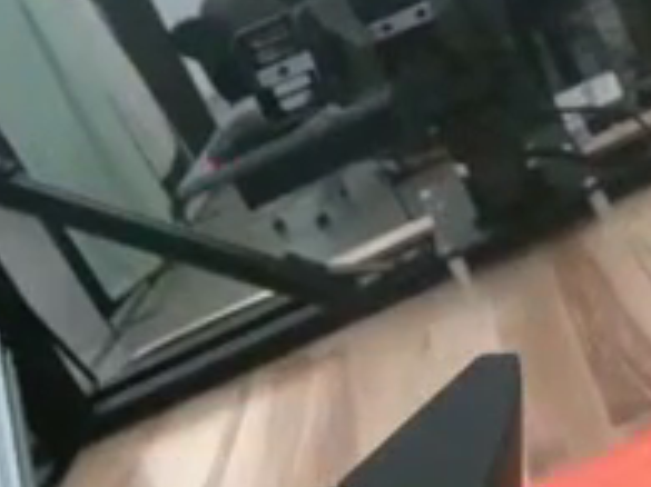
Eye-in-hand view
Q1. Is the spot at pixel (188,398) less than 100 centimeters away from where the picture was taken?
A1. yep

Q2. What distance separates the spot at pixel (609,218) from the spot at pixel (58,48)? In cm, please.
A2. 406 centimeters

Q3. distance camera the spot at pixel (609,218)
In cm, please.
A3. 71 centimeters

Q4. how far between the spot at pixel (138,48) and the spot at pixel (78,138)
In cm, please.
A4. 44 centimeters

